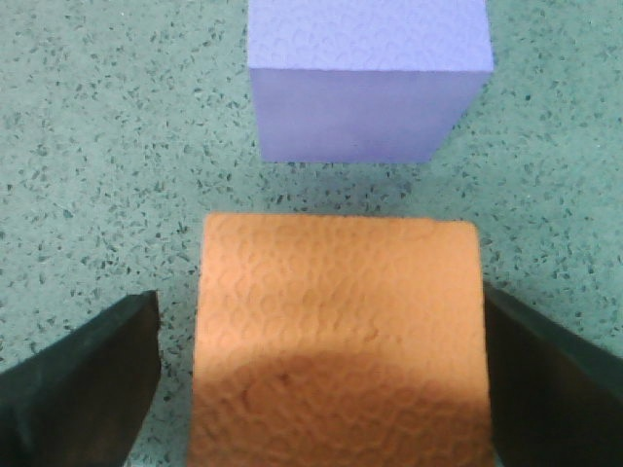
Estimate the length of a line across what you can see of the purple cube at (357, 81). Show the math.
Physical size: about 5.9 cm
Edge pixels: (251, 81), (486, 81)
Apparent size = 486 - 251 = 235 px
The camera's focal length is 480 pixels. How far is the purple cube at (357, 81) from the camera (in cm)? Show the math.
Depth = focal length * physical size / apparent size = 480 * 5.9 / 235 = 12.1 cm
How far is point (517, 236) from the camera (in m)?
0.17
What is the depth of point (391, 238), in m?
0.10
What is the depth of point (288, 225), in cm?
10.4
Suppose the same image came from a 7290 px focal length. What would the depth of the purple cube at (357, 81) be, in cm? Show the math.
Depth = focal length * physical size / apparent size = 7290 * 5.9 / 235 = 183.0 cm
